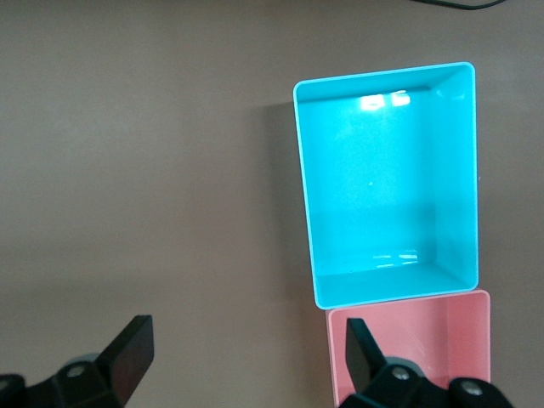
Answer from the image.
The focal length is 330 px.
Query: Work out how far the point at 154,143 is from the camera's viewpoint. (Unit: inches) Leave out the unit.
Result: 21.0
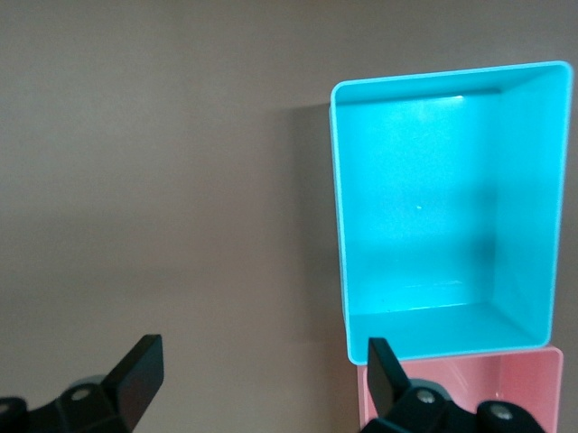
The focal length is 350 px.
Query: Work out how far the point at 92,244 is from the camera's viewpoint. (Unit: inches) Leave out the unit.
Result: 18.9
